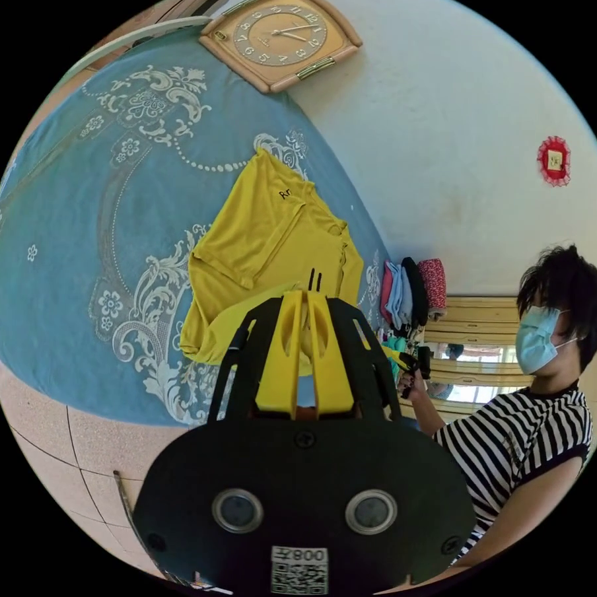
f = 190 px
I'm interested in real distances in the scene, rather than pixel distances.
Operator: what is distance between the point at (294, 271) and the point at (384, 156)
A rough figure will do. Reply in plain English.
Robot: It's about 64 centimeters.
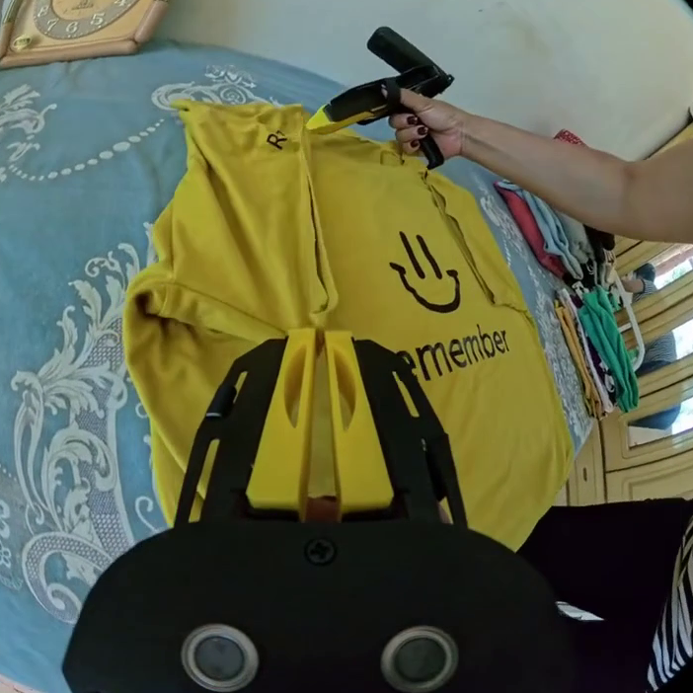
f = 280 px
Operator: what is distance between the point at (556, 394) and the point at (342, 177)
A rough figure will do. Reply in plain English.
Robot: It's about 54 centimeters.
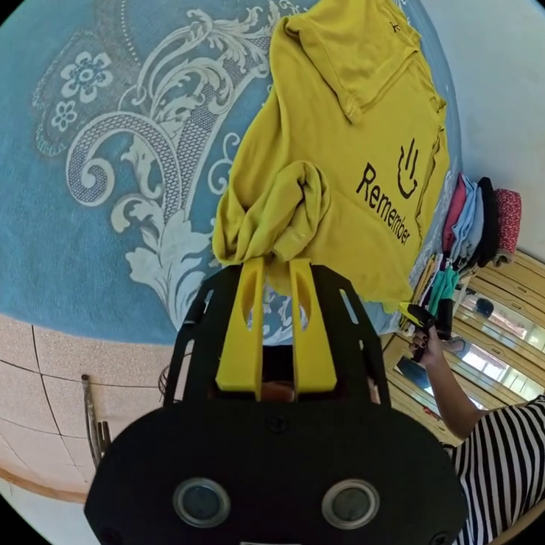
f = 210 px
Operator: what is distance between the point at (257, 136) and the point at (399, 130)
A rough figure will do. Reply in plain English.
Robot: It's about 29 centimeters.
